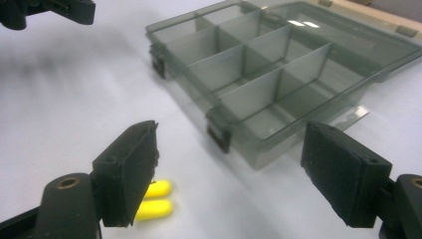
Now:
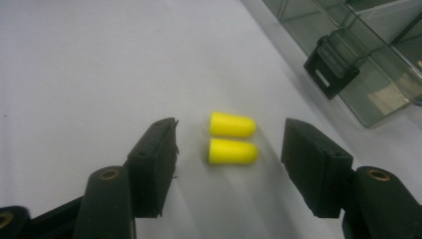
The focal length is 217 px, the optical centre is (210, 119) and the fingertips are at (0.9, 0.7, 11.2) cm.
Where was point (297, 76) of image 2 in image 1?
[205, 140]
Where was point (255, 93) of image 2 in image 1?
[174, 159]
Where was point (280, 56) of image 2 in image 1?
[194, 127]
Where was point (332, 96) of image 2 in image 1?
[228, 151]
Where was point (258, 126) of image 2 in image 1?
[176, 184]
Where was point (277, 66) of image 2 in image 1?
[191, 135]
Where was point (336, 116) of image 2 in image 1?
[235, 164]
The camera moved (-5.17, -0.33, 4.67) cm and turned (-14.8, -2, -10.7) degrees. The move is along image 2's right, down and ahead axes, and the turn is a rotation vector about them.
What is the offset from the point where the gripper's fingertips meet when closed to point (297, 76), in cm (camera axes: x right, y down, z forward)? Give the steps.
Same point in image 1: (205, 140)
Lens distortion: small
Corrected for the turn = (205, 140) rotated by (14.8, 2, 10.7) degrees = (214, 83)
Disparity in x = 214 − 297 = -83 px
Pixels from centre = 214 − 210 = 4 px
Depth = (focal length × move right − pixels from centre × move ahead) / disparity = (217 × (-5.17) − 4 × 4.67) / (-83) = (-1121.89 − 18.68) / (-83) = -1140.57 / (-83) = 13.7 cm
Right of the camera = (x − centre x) × depth / focal length = (297 − 210) × 13.7 / 217 = 5.5 cm
Down from the camera = (y − centre y) × depth / focal length = (76 − 119) × 13.7 / 217 = -2.7 cm
Offset = (right, down, depth) − fingertips = (5.5, -2.7, 13.7) − (0.9, 0.7, 11.2) = (4.6, -3.4, 2.5) cm
Between the fingers? no
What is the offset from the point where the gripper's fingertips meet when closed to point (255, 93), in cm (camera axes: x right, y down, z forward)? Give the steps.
Same point in image 1: (174, 159)
Lens distortion: small
Corrected for the turn = (174, 159) rotated by (14.8, 2, 10.7) degrees = (181, 96)
Disparity in x = 181 − 255 = -74 px
Pixels from centre = 181 − 210 = -29 px
Depth = (focal length × move right − pixels from centre × move ahead) / disparity = (217 × (-5.17) − (-29) × 4.67) / (-74) = (-1121.89 − (-135.43)) / (-74) = -986.46 / (-74) = 13.3 cm
Right of the camera = (x − centre x) × depth / focal length = (255 − 210) × 13.3 / 217 = 2.8 cm
Down from the camera = (y − centre y) × depth / focal length = (93 − 119) × 13.3 / 217 = -1.6 cm
Offset = (right, down, depth) − fingertips = (2.8, -1.6, 13.3) − (0.9, 0.7, 11.2) = (1.9, -2.3, 2.1) cm
Between the fingers? no
